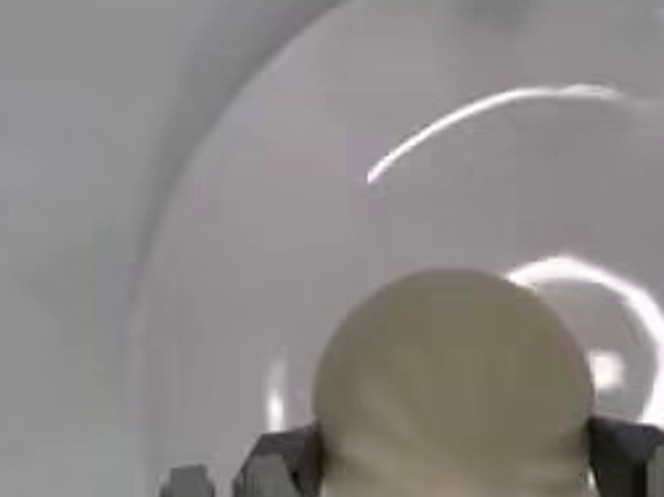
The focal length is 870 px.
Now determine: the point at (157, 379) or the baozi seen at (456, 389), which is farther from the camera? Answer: The point at (157, 379)
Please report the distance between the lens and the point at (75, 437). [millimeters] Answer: 340 mm
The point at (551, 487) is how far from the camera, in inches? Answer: 8.7 in
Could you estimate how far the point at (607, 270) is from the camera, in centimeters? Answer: 32.0 cm
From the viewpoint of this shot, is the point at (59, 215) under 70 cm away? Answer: Yep
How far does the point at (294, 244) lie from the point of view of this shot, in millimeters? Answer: 321 mm
